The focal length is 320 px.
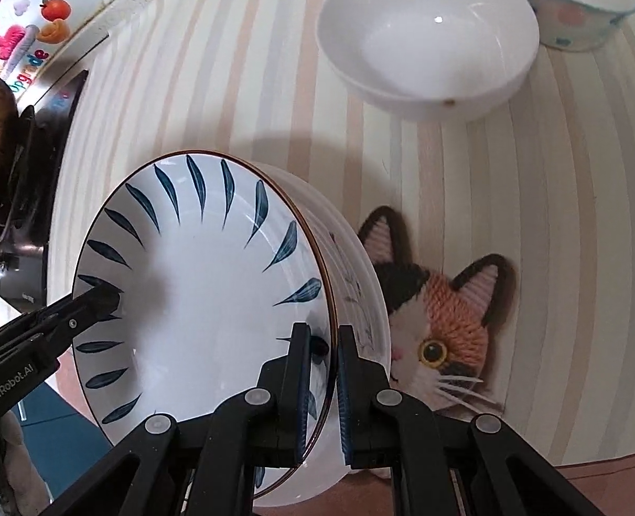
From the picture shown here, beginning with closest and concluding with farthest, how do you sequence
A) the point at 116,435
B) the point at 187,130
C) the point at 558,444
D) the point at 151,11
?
the point at 558,444
the point at 116,435
the point at 187,130
the point at 151,11

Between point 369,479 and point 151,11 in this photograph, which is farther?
point 151,11

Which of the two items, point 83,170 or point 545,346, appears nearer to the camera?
point 545,346

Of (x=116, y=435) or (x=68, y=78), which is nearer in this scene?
(x=116, y=435)

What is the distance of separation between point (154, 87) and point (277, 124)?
6.57 inches

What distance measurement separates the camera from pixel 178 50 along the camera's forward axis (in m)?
0.253

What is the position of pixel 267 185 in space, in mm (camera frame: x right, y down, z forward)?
(-22, -32, 140)

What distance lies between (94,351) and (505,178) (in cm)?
26.3

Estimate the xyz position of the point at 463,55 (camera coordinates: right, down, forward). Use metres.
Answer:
(0.092, -0.126, 0.158)

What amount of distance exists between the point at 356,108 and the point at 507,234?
115mm

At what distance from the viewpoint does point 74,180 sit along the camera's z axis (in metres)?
0.309

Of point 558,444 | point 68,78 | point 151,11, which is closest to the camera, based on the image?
point 558,444

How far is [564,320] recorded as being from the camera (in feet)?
0.436

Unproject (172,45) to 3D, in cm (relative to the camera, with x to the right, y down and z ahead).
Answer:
(-15.2, -22.0, 25.8)

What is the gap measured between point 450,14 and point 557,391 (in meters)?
0.236

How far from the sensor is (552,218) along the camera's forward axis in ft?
0.455

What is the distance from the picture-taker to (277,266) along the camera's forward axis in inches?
5.80

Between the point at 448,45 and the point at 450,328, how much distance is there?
173 millimetres

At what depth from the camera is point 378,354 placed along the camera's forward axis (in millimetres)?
134

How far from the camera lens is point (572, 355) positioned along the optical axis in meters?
0.129

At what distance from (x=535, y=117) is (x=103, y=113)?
0.425 meters

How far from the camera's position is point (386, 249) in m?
0.172

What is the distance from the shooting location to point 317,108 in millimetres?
192
